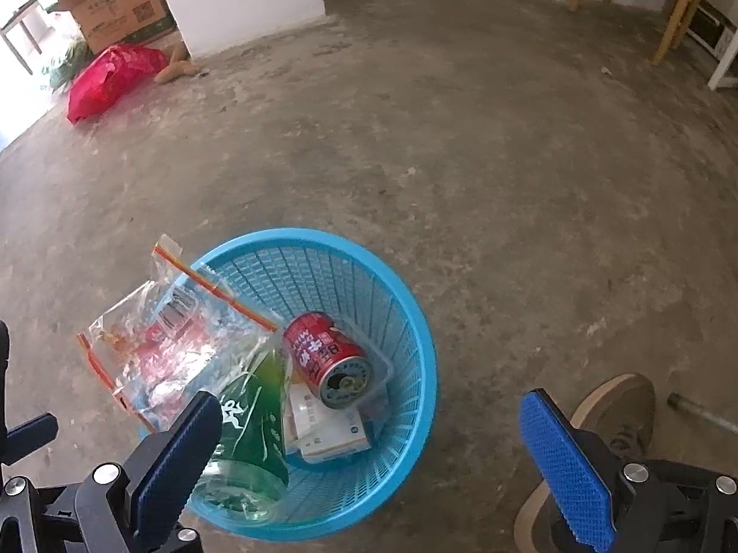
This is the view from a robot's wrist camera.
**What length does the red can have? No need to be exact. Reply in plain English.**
The longest measurement of the red can is around 81 millimeters.

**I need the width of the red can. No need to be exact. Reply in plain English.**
Width-wise, the red can comes in at 49 millimeters.

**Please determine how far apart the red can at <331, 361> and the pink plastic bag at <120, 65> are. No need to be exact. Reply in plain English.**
The direct distance between the red can at <331, 361> and the pink plastic bag at <120, 65> works out to 915 millimeters.

